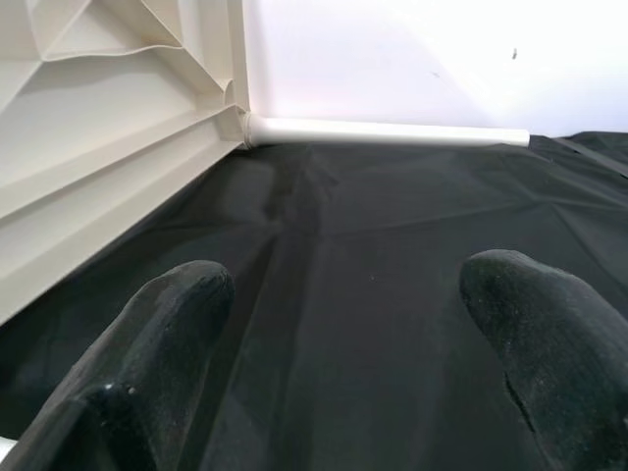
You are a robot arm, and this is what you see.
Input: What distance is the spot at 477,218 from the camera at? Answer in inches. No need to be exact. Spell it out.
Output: eleven inches
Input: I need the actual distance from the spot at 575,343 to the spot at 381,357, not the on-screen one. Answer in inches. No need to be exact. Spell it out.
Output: four inches
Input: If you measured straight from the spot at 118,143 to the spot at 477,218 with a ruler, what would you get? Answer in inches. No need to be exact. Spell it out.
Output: eleven inches
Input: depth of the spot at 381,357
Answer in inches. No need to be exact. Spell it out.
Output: seven inches
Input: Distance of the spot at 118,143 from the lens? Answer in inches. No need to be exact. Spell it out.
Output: thirteen inches
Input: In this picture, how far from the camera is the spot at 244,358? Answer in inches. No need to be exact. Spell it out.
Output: seven inches
